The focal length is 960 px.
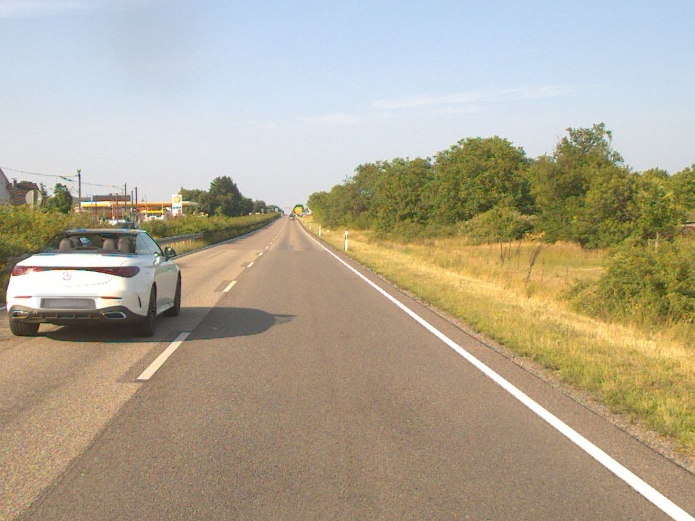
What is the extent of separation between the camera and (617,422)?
25.1 ft

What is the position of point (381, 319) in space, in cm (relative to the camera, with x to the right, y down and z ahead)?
(54, 88, 1521)

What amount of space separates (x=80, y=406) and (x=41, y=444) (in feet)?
4.18

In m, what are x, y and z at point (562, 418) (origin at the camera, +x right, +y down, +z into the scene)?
(1.71, 1.20, 7.74)

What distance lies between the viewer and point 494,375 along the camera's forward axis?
9833 millimetres

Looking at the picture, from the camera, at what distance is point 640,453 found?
21.7 ft

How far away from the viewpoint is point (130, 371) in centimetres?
973

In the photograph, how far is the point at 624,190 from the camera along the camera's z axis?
160ft

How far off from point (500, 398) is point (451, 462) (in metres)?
2.46

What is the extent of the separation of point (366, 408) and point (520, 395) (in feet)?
4.84

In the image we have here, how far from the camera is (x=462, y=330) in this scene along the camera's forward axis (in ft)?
45.3

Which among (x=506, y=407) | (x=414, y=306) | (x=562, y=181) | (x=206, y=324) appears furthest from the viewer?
(x=562, y=181)

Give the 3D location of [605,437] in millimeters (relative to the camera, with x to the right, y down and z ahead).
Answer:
(1866, 1222, 7036)

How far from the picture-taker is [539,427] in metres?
7.31

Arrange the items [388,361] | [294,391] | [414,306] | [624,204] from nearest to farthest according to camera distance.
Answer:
[294,391]
[388,361]
[414,306]
[624,204]

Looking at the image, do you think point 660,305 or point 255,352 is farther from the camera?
point 660,305

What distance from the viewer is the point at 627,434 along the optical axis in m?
7.13

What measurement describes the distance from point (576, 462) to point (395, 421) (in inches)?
62.5

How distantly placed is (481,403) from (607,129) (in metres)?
52.3

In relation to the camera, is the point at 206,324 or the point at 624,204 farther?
the point at 624,204

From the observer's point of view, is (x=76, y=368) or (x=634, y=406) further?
(x=76, y=368)

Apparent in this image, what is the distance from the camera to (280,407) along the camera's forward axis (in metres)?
7.85

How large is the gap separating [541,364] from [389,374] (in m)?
2.19
